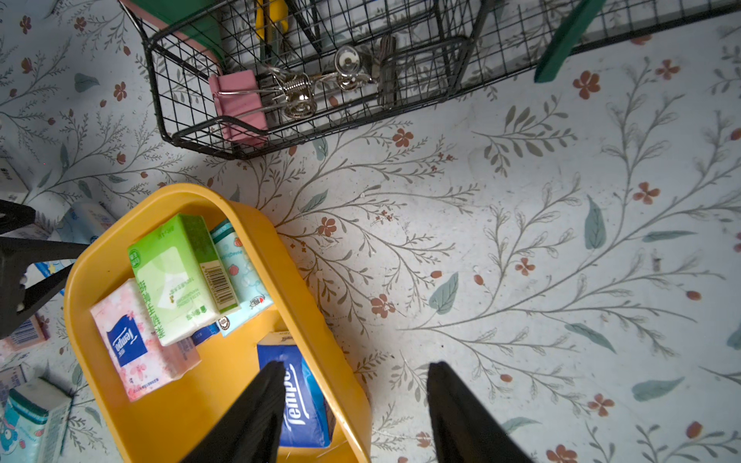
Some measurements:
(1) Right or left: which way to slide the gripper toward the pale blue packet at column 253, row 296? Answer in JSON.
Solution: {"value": "left"}
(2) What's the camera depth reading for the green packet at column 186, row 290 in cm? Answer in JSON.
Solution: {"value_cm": 18.0}
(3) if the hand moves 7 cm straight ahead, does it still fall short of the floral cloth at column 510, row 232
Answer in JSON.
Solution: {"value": true}
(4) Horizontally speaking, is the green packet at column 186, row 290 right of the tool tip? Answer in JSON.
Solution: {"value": false}
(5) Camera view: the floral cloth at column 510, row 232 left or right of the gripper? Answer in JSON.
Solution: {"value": "right"}
